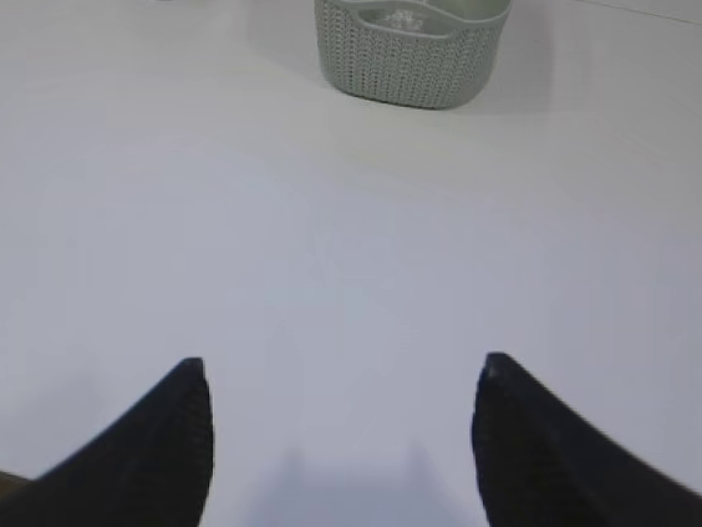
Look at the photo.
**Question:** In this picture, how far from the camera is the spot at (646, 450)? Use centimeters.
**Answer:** About 34.6 centimeters from the camera.

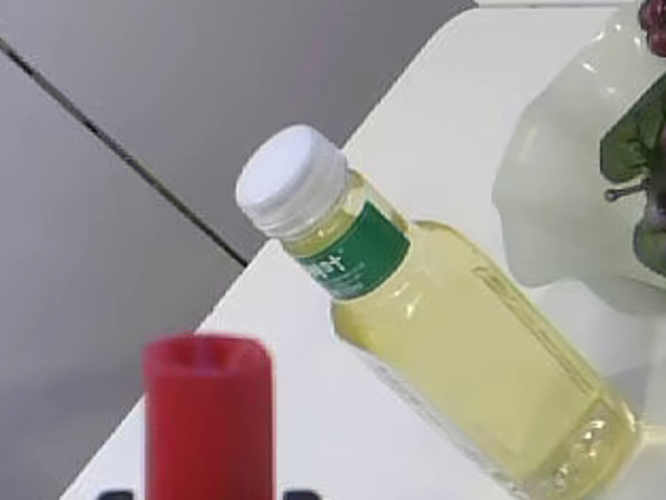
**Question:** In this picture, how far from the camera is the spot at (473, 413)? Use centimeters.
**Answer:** About 42.9 centimeters from the camera.

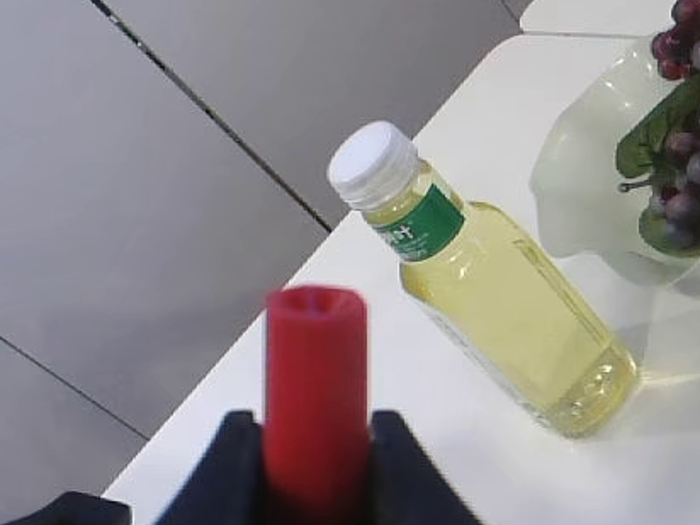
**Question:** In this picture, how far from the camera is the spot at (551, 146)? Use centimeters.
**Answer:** About 56.2 centimeters from the camera.

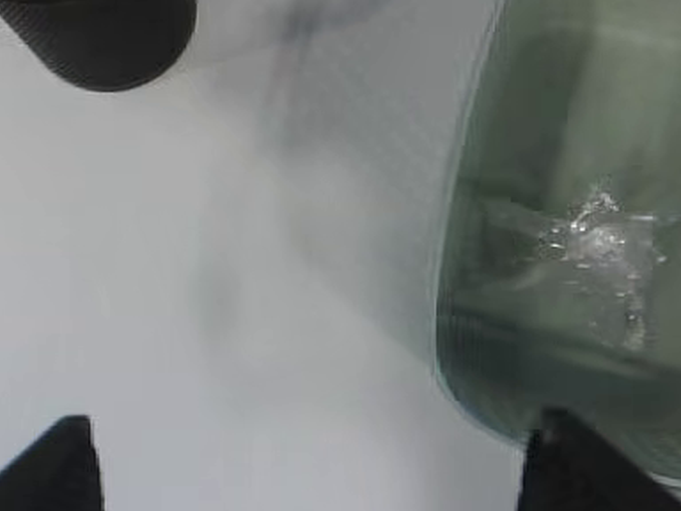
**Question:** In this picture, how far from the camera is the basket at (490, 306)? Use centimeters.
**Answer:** About 37.4 centimeters from the camera.

